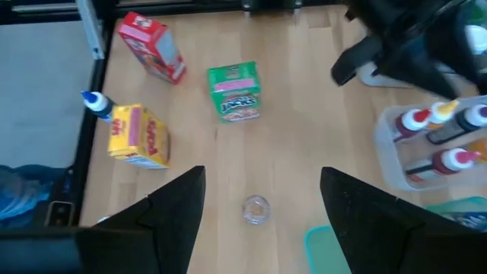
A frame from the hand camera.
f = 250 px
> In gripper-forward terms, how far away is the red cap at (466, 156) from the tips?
Still 7.3 inches.
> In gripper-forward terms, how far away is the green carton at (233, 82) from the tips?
Still 9.8 inches.
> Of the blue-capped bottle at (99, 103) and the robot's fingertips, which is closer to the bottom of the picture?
The robot's fingertips are nearer the bottom of the picture than the blue-capped bottle at (99, 103).
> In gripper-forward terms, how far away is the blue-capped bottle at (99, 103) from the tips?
Still 10.9 inches.
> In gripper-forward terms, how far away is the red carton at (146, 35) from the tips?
Still 12.3 inches.
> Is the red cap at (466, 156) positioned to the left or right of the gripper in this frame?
Confirmed: right.
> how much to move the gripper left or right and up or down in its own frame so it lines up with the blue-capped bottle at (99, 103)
Move the gripper 9.1 inches left and 1.2 inches down.
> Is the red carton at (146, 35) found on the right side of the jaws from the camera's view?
No.
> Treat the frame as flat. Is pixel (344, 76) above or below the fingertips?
Pixel (344, 76) appears above the fingertips in the frame.
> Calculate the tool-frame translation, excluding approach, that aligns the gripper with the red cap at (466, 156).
The in-plane displacement from the gripper axis to the red cap at (466, 156) amounts to 10.8 inches right and 3.1 inches down.
